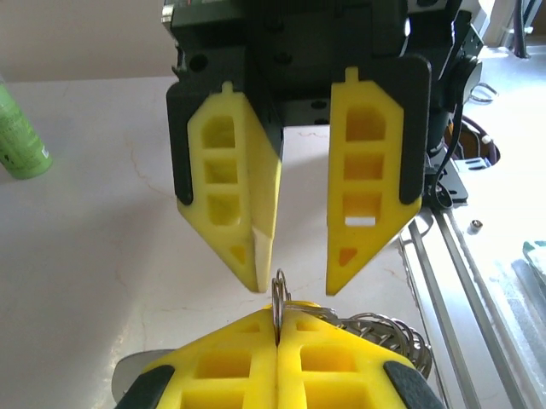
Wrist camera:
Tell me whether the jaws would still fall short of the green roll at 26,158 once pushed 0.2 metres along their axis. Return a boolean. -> true
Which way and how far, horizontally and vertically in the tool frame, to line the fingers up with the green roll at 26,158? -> left by 0.300 metres and down by 0.050 metres
